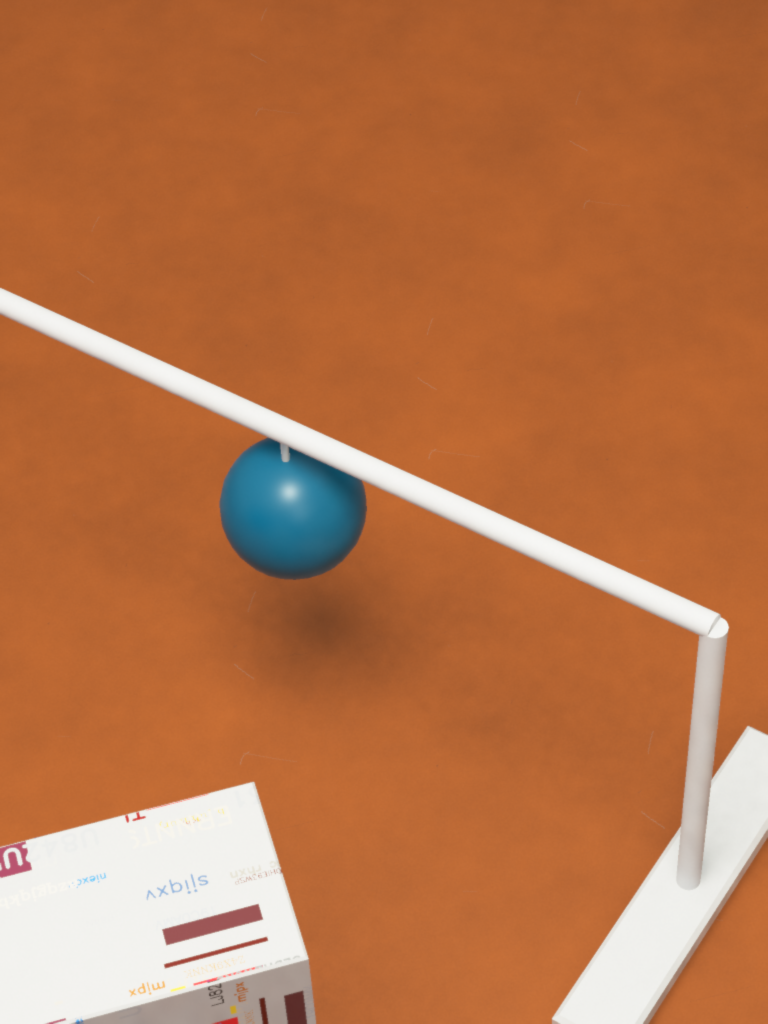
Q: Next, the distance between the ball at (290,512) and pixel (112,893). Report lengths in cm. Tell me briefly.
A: It comes to 24.0 cm.
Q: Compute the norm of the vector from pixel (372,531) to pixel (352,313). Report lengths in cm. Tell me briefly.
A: Just about 14.1 cm.
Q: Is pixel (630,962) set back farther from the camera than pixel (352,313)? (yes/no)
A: no
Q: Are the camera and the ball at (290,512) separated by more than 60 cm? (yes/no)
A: yes
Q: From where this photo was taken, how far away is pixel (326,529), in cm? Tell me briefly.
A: Depth: 91.4 cm.
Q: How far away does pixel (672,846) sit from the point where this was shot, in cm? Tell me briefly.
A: 96.5 cm from the camera.
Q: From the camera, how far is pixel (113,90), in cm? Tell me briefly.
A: The camera is 130.9 cm from pixel (113,90).
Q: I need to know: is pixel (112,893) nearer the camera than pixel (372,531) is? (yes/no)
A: yes
